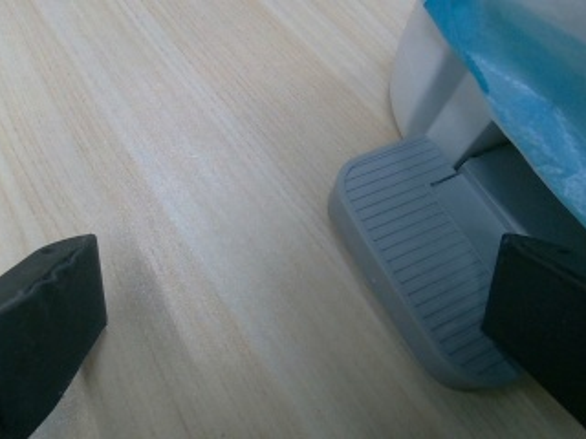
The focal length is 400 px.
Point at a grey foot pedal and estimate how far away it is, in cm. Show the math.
Location: (427, 269)
Edges: (371, 154), (514, 378)
Size in the image = √((514 - 371)² + (378 - 154)²) = 266 px
Physical size ≈ 6.4 cm
Distance from the camera = focal length × physical size / size in the image = 400 × 6.4 / 266 = 9.6 cm
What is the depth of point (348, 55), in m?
0.156
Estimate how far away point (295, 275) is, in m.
0.111
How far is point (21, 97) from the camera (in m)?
0.129
